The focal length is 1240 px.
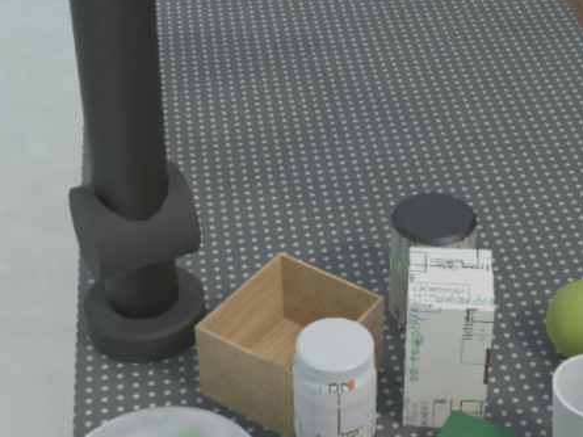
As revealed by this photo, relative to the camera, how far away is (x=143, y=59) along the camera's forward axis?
92.3cm

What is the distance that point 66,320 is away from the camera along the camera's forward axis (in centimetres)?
214.0

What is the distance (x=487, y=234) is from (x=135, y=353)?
14.64 inches

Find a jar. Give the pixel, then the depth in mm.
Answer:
(335, 411), 890 mm

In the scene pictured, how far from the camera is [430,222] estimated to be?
3.480 ft

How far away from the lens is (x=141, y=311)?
3.541 ft

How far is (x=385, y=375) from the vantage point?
1070 mm

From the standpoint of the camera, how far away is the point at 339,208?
4.146 ft

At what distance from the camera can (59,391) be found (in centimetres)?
200.5

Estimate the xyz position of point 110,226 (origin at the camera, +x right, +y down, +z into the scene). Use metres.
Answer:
(-0.146, 0.006, 1.012)

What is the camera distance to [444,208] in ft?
3.53

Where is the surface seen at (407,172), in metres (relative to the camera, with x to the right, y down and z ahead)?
(0.123, -0.049, 1.310)
